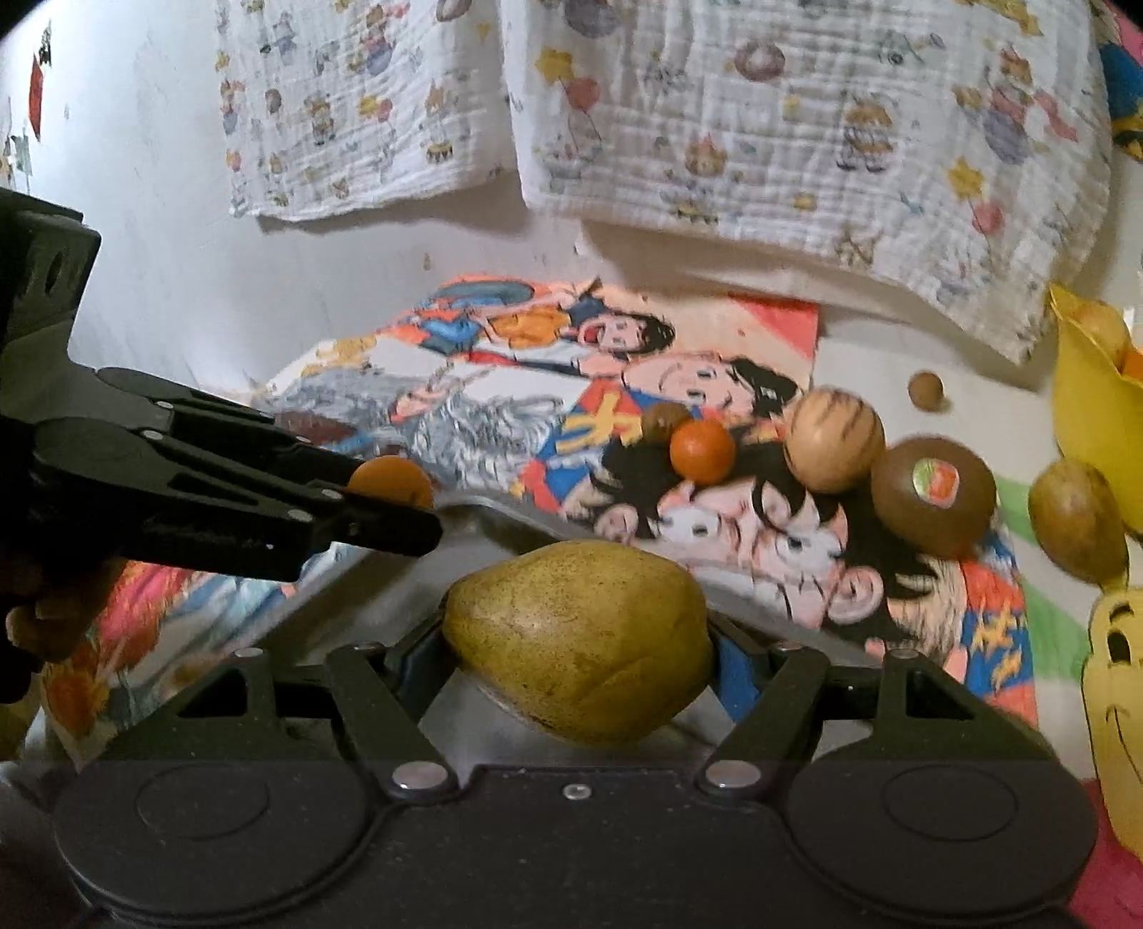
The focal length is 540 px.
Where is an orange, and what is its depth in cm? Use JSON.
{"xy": [704, 449], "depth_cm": 26.1}
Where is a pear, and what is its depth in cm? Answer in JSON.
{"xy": [589, 637], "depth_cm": 11.0}
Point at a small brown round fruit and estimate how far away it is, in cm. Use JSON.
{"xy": [835, 436], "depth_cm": 23.2}
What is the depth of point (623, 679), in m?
0.109
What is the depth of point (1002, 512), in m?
0.229
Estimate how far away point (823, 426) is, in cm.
23.6
